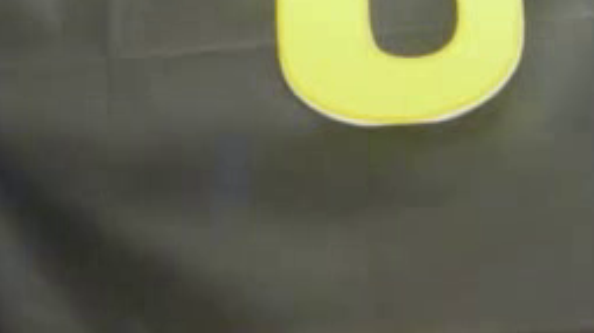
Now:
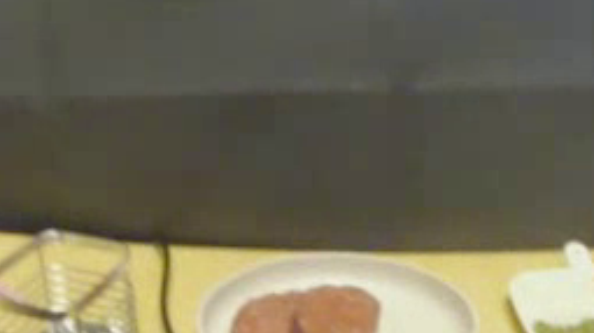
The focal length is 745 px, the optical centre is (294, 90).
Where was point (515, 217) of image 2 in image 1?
out of view
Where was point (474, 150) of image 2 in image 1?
out of view
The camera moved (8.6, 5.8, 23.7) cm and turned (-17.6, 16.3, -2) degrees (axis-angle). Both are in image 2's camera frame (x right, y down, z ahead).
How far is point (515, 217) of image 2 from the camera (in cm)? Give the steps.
Same point in image 1: out of view, so can't triangulate
Depth by eye ≈ 72.8 cm
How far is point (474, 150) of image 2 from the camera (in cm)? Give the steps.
Same point in image 1: out of view, so can't triangulate
Depth by eye ≈ 71.4 cm
